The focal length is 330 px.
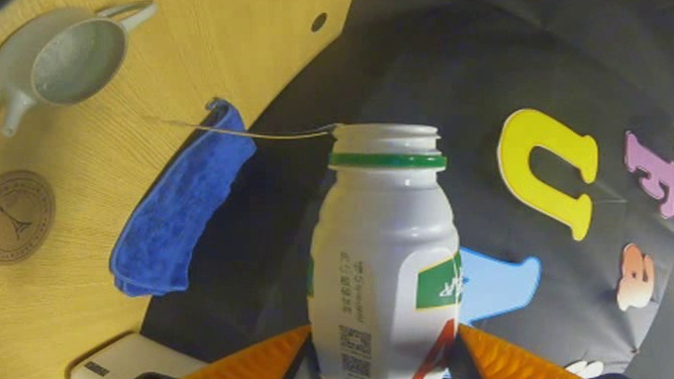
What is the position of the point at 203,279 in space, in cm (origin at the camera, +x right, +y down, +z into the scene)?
(-21.7, 15.4, 48.5)

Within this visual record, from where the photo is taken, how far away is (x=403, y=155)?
0.322 feet

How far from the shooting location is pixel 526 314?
49.9 centimetres

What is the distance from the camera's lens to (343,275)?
101 mm

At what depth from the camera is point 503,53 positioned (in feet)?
1.804

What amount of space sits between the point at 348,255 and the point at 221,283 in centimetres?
45.1

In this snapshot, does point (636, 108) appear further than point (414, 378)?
Yes

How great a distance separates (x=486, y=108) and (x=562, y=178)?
210mm

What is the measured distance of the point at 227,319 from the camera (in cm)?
47.0

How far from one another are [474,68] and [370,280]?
23.42 inches

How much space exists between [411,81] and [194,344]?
634mm

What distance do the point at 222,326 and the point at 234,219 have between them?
0.196 meters

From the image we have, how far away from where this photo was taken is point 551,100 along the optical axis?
0.543 meters

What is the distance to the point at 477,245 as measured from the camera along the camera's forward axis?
535 millimetres

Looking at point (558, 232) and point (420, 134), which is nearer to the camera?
point (420, 134)

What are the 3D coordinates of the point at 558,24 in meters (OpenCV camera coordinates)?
(0.480, -0.460, 0.552)

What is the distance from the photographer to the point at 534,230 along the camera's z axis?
53.1 cm

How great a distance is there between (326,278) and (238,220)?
0.420 m

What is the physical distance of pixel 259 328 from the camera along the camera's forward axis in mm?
467

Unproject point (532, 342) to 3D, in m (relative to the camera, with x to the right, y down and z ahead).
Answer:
(0.374, 0.323, 0.495)

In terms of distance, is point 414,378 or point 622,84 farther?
point 622,84
